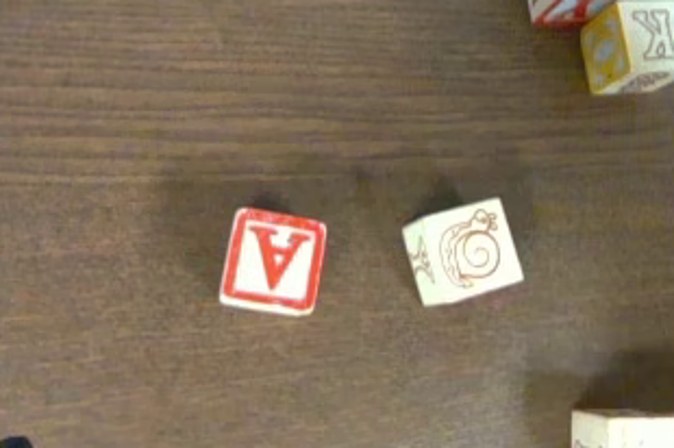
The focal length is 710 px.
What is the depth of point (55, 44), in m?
0.250
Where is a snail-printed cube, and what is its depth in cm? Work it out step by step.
Location: (464, 251)
Opposite edges: (412, 267), (512, 238)
Size in pixels = sqrt((512 - 412)^2 + (267 - 238)^2) = 104 px
True size ≈ 3.8 cm
Depth = focal length * true size / size in pixels = 710 * 3.8 / 104 = 25.9 cm
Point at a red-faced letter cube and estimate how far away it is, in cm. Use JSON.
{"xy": [277, 257], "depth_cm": 22.8}
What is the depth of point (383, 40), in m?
0.282
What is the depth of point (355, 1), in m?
0.282
